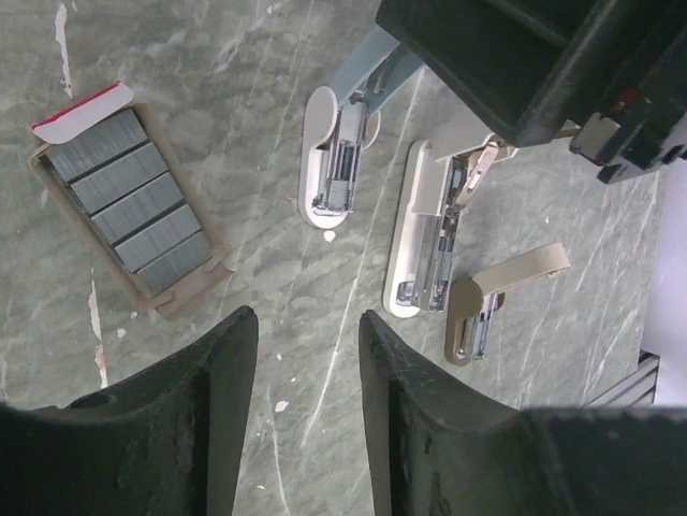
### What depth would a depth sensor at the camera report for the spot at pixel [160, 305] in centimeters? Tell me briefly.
Depth: 19.4 centimeters.

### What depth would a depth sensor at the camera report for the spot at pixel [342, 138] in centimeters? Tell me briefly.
Depth: 21.8 centimeters.

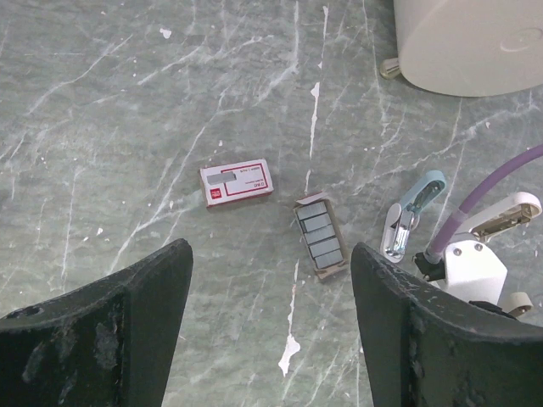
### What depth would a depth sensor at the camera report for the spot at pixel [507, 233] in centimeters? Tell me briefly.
Depth: 47.2 centimeters.

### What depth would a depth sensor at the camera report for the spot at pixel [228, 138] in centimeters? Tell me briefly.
Depth: 39.3 centimeters.

